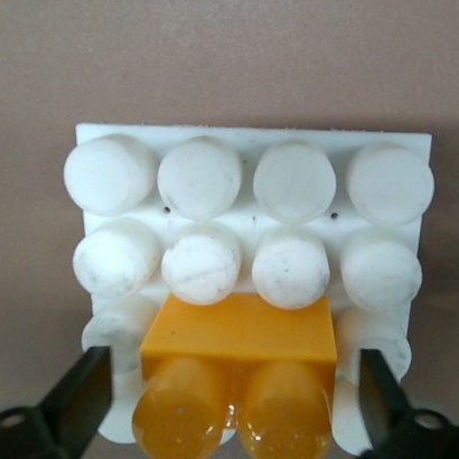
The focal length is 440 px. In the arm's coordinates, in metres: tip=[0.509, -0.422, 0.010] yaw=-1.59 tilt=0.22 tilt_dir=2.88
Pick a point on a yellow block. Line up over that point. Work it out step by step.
Yellow block: at (236, 369)
Going straight down, the gripper lands at: (237, 359)
Offset right in the picture ≈ 0.004 m
Offset up in the picture ≈ 0.015 m (measured parallel to the ground, though from here the point appears below the landing spot)
Picture right, in the arm's axes = (cos(yaw), sin(yaw)) = (cos(-1.59), sin(-1.59)) = (-0.019, -1.000)
Picture up, in the arm's axes = (-sin(yaw), cos(yaw)) = (1.000, -0.019)
Move = offset right * picture right + offset up * picture up = 0.004 * (-0.019, -1.000) + 0.015 * (1.000, -0.019) = (0.015, -0.004) m
New position = tip + move = (0.509, -0.422) + (0.015, -0.004) = (0.524, -0.426) m
Length of the move = sqrt(0.015^2 + (-0.004)^2) = 0.016 m
Already lined up (within 0.02 m)? 0.016 < 0.02, so yes
